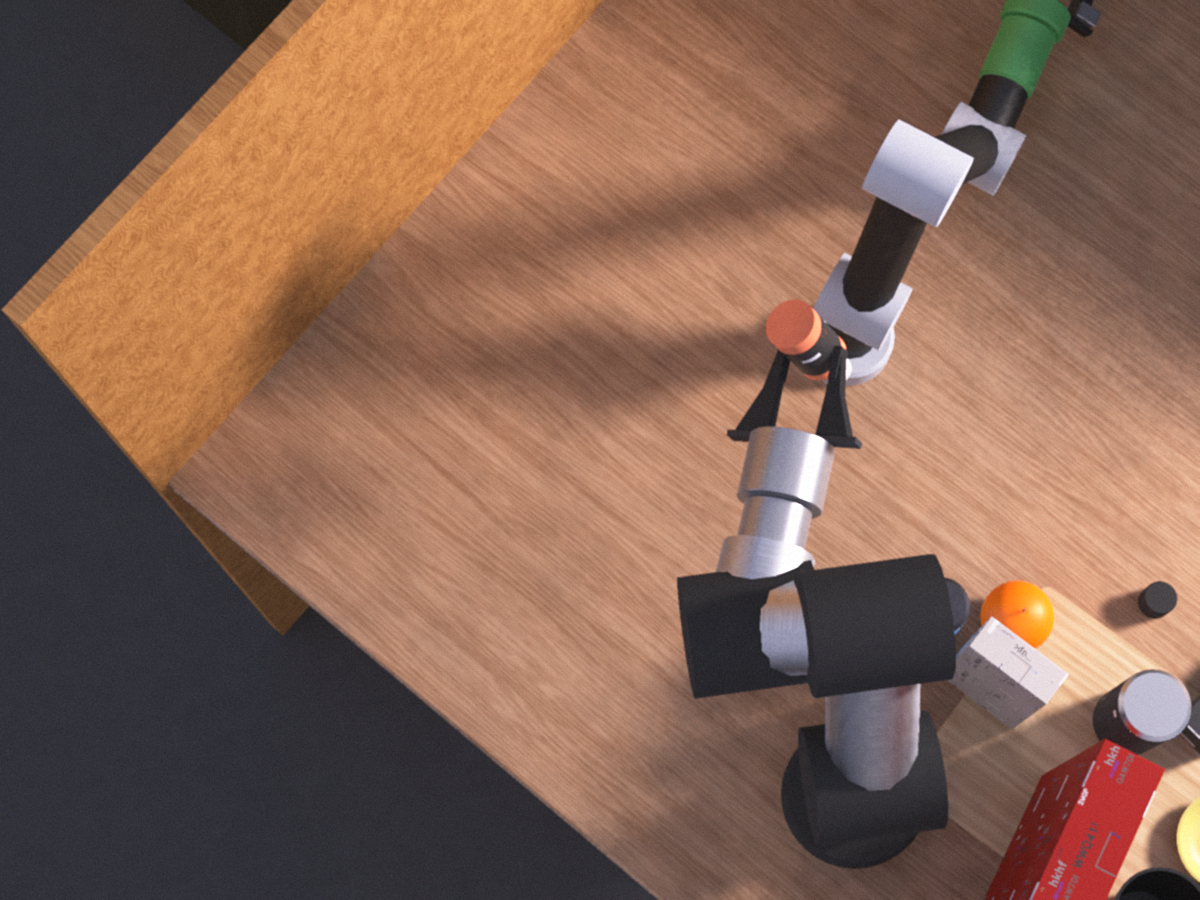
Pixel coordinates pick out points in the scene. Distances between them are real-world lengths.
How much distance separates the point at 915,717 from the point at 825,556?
0.333 metres

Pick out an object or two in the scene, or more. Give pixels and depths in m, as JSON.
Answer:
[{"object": "can", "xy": [1143, 711], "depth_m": 2.038}, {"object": "bottle", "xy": [804, 338], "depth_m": 1.930}]

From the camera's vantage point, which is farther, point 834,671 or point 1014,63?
point 1014,63

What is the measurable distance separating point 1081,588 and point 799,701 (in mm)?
298

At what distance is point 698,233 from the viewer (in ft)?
7.496

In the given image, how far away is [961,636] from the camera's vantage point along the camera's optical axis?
2.181 metres

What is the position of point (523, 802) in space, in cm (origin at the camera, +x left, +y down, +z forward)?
(10.1, 46.7, 298.9)

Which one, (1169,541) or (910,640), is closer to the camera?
(910,640)

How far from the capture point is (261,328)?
214.9 centimetres

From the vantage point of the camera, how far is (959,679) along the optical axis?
213.0 centimetres

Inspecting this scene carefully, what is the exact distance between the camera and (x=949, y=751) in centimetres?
215.2

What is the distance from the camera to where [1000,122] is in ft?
7.251

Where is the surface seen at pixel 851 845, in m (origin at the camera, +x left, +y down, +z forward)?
(-0.234, 0.368, 2.096)

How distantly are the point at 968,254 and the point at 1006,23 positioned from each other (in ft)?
0.759

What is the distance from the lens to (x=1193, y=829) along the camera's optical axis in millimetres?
2128

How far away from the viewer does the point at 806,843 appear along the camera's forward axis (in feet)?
6.888

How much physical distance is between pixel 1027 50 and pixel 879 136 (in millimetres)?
177

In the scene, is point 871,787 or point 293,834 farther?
point 293,834
